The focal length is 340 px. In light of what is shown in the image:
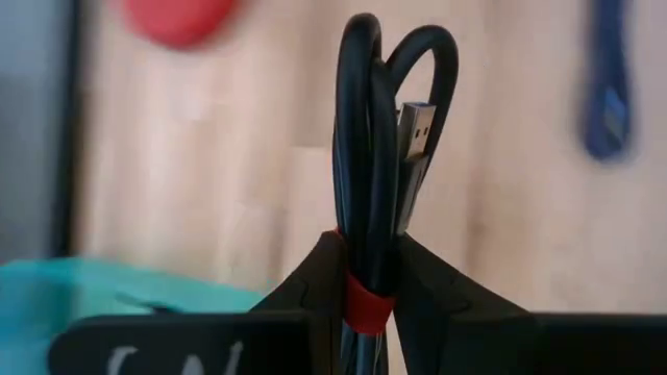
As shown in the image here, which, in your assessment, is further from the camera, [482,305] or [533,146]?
[533,146]

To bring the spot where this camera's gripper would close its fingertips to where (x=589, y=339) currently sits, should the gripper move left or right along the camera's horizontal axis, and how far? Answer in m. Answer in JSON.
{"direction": "right", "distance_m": 0.017}

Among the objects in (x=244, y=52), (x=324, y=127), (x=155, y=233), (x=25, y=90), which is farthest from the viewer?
(x=25, y=90)

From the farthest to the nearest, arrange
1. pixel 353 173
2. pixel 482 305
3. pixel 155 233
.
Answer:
pixel 155 233, pixel 353 173, pixel 482 305

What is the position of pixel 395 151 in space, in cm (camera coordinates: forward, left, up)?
(8.5, -1.5, 1.0)

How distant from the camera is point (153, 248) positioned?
1.066 ft

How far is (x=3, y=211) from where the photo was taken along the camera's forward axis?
1.250 feet

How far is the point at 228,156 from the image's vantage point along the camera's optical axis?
0.972 ft

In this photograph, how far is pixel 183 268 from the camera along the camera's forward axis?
31.3 centimetres

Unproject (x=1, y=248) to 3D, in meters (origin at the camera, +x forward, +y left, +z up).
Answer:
(0.383, 0.383, -0.066)

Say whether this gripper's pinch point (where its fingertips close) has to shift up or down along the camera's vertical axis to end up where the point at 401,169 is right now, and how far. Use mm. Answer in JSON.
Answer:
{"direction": "up", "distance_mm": 25}

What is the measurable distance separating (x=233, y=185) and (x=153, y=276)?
11.2cm

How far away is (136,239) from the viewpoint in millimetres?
333

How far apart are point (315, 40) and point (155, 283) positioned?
0.240 metres

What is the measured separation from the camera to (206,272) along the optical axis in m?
0.304

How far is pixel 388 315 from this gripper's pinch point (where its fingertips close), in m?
0.023

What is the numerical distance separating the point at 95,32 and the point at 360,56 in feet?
1.296

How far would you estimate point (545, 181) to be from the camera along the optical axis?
217 mm

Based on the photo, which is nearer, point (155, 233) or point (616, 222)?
point (616, 222)

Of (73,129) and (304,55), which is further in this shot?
(73,129)

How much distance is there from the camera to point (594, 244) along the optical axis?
20.8cm

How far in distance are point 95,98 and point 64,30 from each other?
75 mm

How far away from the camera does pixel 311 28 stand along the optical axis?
0.887 feet

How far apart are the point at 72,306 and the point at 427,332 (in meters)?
0.424

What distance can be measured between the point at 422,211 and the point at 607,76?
14.0 centimetres

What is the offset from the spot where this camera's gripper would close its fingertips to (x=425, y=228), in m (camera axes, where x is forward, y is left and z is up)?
(0.133, -0.054, -0.008)

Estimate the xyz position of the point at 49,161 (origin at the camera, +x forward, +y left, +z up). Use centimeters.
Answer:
(35.4, 30.5, 3.0)
